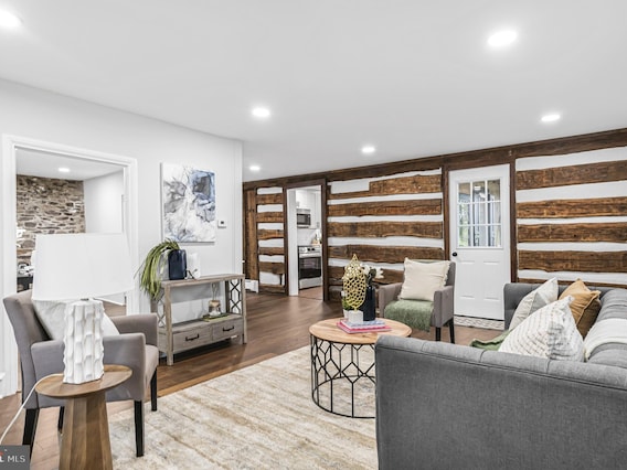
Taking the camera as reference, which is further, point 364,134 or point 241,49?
point 364,134

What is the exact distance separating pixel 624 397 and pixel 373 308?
71.8 inches

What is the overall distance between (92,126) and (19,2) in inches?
59.1

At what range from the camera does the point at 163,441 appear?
86.4 inches

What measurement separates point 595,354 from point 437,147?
4.17 metres

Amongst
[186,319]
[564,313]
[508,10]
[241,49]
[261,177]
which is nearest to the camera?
[564,313]

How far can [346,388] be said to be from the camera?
2.94 meters

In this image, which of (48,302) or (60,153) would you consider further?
(60,153)

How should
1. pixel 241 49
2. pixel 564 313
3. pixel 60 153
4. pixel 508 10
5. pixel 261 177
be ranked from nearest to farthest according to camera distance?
pixel 564 313 < pixel 508 10 < pixel 241 49 < pixel 60 153 < pixel 261 177

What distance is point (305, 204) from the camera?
9.15m

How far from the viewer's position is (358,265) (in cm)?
288

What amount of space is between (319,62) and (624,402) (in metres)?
2.39

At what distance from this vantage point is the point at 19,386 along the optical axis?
299cm

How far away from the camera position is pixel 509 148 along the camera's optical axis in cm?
508

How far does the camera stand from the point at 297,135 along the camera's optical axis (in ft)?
14.8

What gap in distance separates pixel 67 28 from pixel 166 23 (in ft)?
1.85

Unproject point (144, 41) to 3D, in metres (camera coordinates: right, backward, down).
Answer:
(-1.02, -2.31, -1.17)

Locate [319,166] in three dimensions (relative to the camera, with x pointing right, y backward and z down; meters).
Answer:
(0.10, -6.41, -1.14)

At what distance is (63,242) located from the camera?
1.60m

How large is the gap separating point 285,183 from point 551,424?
21.4 ft

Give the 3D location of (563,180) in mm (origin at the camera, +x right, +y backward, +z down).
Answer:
(3042, -4769, -665)

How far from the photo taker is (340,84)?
3.02 meters

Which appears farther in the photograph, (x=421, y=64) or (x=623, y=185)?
(x=623, y=185)
